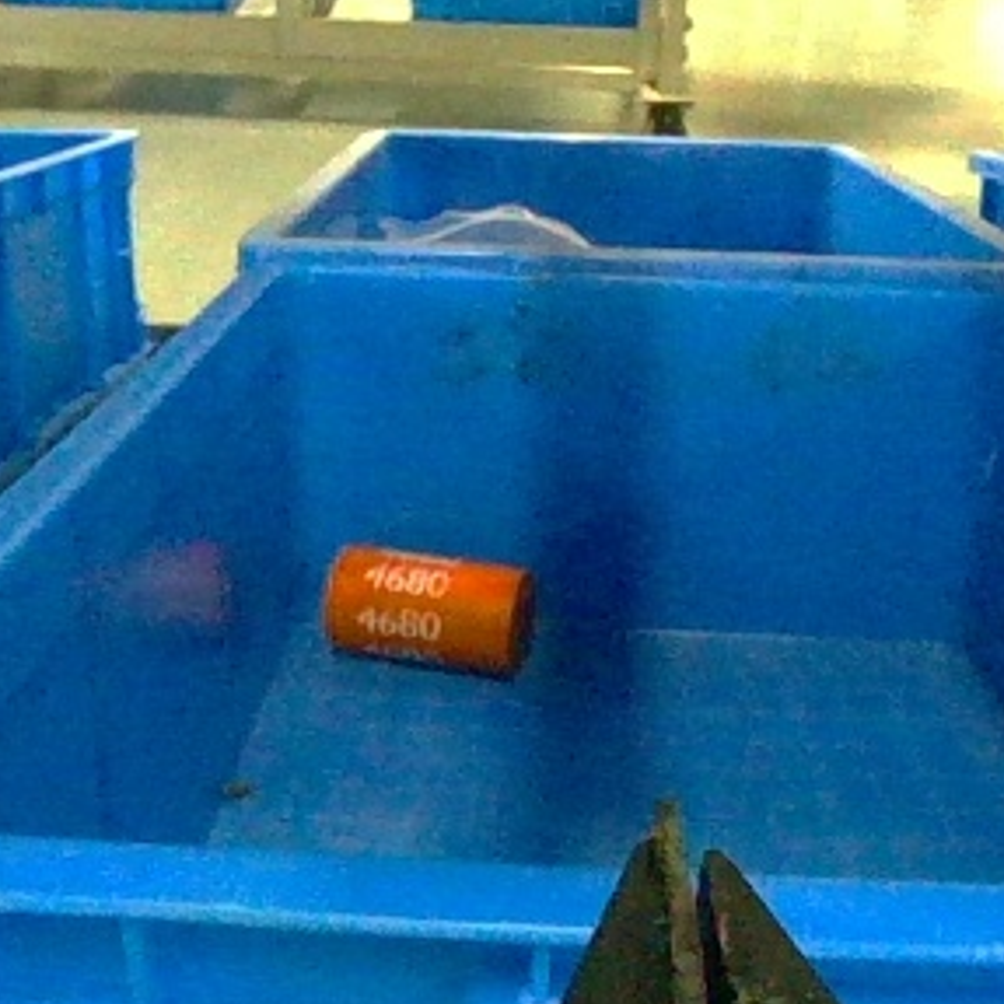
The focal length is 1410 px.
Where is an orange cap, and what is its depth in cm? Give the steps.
Pixel: (435, 610)
Endpoints: (328, 596), (529, 625)
Size in the image = √((529 − 328)² + (625 − 596)²) = 203 px
True size ≈ 8.3 cm
Distance from the camera = focal length × true size ÷ size in the image = 1410 × 8.3 ÷ 203 = 57.7 cm
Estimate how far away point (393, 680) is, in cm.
56.9
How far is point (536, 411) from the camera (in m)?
0.586
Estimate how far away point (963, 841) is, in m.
0.485
